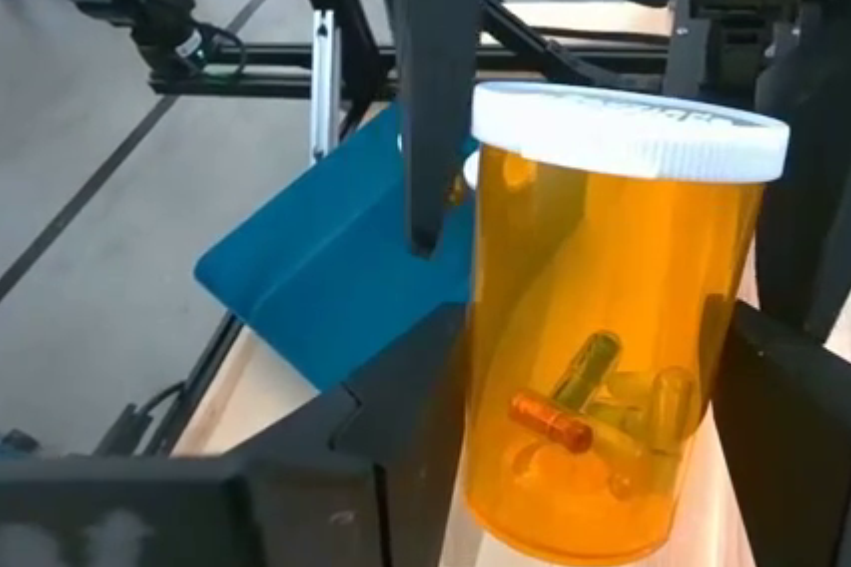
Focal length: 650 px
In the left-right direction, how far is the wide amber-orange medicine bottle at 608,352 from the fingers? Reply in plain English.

My estimate is 0.2 centimeters to the right.

